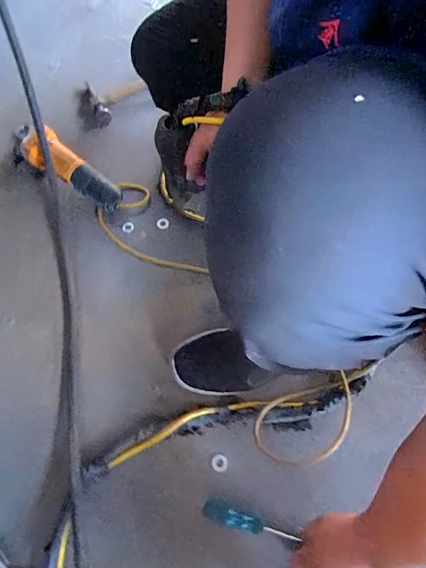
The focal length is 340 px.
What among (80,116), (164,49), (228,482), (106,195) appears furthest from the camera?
(80,116)

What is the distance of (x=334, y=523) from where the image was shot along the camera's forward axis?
0.437 metres

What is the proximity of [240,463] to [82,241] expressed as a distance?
0.493 meters

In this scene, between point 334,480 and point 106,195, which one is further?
point 106,195

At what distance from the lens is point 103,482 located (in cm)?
49.5

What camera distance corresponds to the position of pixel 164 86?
0.617m

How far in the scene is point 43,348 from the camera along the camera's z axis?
0.610 metres

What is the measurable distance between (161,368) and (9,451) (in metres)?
0.260

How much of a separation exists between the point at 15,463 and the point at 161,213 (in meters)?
0.505

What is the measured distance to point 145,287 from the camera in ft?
2.193

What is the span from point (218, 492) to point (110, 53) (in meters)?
0.986

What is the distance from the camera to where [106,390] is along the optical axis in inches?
22.46

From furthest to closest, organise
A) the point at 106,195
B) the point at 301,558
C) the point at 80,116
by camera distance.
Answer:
the point at 80,116 → the point at 106,195 → the point at 301,558

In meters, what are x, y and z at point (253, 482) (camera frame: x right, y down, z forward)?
(0.062, 0.306, 0.528)

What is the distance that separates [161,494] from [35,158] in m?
0.650

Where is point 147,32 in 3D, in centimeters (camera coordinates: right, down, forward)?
(-11.4, -43.8, 60.0)

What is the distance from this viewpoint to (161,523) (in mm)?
487

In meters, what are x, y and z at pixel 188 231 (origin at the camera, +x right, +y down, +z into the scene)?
(-0.051, -0.108, 0.704)

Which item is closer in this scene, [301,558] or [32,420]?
[301,558]

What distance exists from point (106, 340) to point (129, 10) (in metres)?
0.956

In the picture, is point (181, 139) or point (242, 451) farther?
point (242, 451)

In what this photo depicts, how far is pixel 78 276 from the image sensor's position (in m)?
0.645

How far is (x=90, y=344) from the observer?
1.976ft
